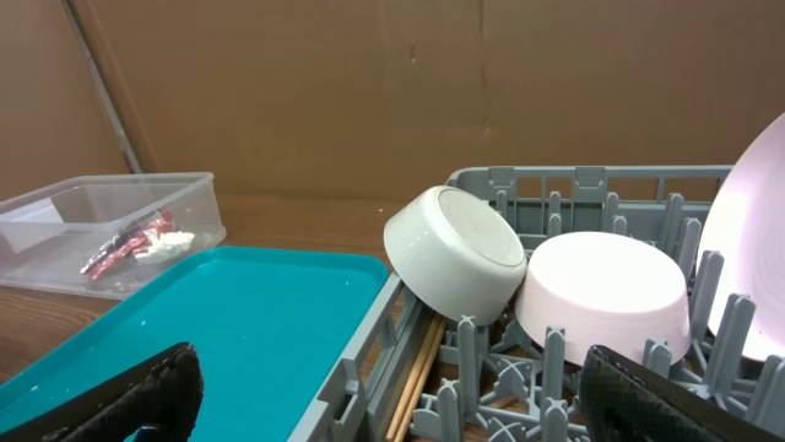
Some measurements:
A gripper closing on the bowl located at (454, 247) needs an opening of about 100 millimetres.
